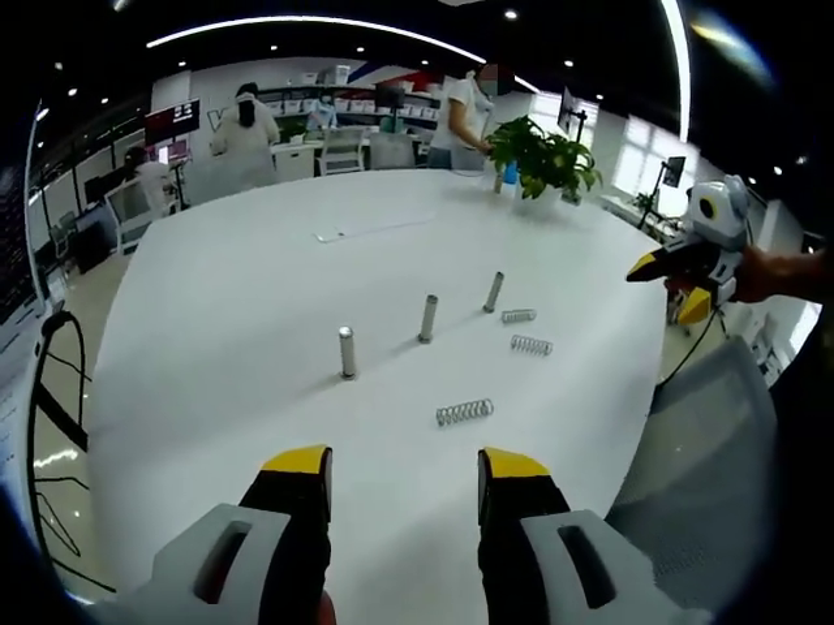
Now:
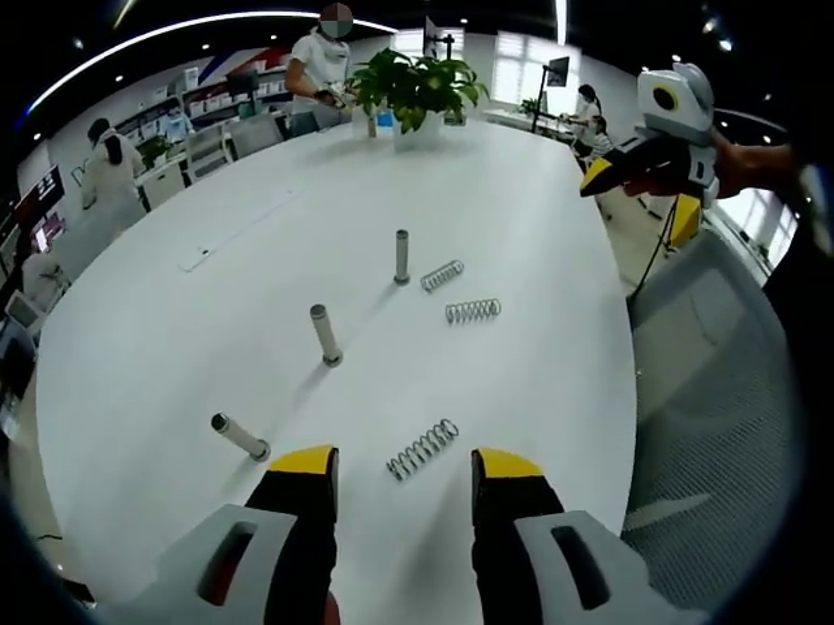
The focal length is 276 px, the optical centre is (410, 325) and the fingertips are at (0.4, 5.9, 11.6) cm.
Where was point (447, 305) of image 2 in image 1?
[514, 335]
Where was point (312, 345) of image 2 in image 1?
[411, 326]
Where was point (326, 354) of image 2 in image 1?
[421, 333]
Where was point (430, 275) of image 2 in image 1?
[510, 312]
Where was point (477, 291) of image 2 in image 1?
[539, 335]
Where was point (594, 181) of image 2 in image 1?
[639, 271]
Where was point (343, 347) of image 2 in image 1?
[434, 334]
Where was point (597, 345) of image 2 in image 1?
[615, 407]
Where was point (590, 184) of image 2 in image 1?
[635, 272]
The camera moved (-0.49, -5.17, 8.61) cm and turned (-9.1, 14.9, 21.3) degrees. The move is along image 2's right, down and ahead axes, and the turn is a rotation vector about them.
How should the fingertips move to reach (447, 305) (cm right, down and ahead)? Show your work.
Same point in image 1: (514, 335)
Lens distortion: small
With the camera's turn undone = (514, 335) rotated by (9.1, -14.9, -21.3) degrees = (429, 268)
Disparity in y = 268 - 305 = -37 px
Pixels from centre = 268 - 325 = -57 px
Depth = (focal length · move down - pixels from centre · move ahead) / disparity = (276 · (-5.17) - (-57) · 8.61) / (-37) = (-1426.92 - (-490.77)) / (-37) = -936.15 / (-37) = 25.3 cm
Right of the camera = (x - centre x) · depth / focal length = (447 - 410) · 25.3 / 276 = 3.4 cm
Down from the camera = (y - centre y) · depth / focal length = (305 - 325) · 25.3 / 276 = -1.8 cm
From the fingertips = (right, down, depth) - fingertips = (3.4, -1.8, 25.3) - (0.4, 5.9, 11.6) = (3.0, -7.7, 13.7) cm
Between the fingers? no
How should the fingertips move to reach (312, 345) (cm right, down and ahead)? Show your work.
Same point in image 1: (411, 326)
Lens distortion: small
With the camera's turn undone = (411, 326) rotated by (9.1, -14.9, -21.3) degrees = (331, 295)
Disparity in y = 295 - 345 = -50 px
Pixels from centre = 295 - 325 = -30 px
Depth = (focal length · move down - pixels from centre · move ahead) / disparity = (276 · (-5.17) - (-30) · 8.61) / (-50) = (-1426.92 - (-258.3)) / (-50) = -1168.62 / (-50) = 23.4 cm
Right of the camera ≈ -8.7 cm
Down from the camera ≈ 1.8 cm
From the fingertips = (right, down, depth) - fingertips = (-8.7, 1.8, 23.4) - (0.4, 5.9, 11.6) = (-9.1, -4.1, 11.8) cm
Between the fingers? no
